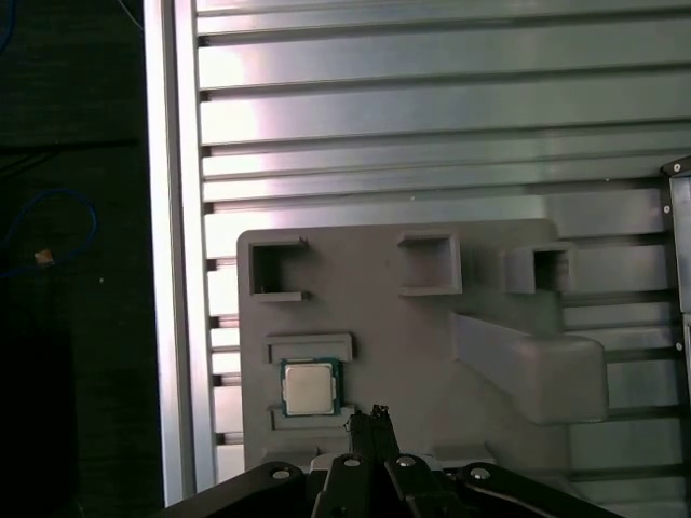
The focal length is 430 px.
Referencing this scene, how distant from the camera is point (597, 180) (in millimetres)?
297

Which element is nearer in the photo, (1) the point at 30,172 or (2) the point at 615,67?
(2) the point at 615,67

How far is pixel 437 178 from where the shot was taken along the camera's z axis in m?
0.30

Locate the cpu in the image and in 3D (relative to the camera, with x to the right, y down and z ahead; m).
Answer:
(310, 390), at (-0.023, 0.080, 0.272)

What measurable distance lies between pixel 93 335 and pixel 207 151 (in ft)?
3.54

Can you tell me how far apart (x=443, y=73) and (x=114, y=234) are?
3.695 feet

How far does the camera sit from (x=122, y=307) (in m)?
1.16

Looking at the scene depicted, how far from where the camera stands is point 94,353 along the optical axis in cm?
115.7

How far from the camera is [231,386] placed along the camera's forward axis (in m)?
0.29

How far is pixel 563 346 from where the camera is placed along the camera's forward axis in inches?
5.82

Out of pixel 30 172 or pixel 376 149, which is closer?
pixel 376 149

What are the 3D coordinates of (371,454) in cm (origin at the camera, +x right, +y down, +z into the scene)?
(0.8, 5.5, 12.3)

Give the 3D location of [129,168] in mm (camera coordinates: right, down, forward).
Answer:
(-604, -266, 1181)

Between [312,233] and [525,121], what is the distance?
16.8cm

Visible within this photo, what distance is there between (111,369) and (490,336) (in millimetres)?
1209

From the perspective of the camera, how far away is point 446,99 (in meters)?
0.30

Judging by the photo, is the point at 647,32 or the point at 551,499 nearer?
the point at 551,499

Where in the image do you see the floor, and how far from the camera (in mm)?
(42, 248), 1172 mm

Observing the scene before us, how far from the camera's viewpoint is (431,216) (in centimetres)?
29.6
